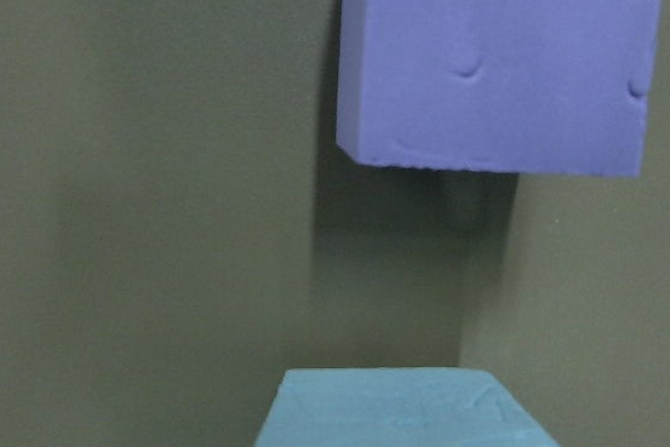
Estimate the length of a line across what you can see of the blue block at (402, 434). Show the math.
Real span ≈ 6.0 cm
Endpoints: (261, 434), (548, 434)
Span in pixels = 548 - 261 = 287 px
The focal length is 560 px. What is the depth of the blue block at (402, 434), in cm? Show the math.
Distance = focal length * real span / span in pixels = 560 * 6.0 / 287 = 11.7 cm
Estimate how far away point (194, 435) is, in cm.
18.4
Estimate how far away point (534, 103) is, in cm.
11.5
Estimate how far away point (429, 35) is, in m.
0.110
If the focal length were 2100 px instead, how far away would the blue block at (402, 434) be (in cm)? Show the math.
Distance = focal length * real span / span in pixels = 2100 * 6.0 / 287 = 43.9 cm
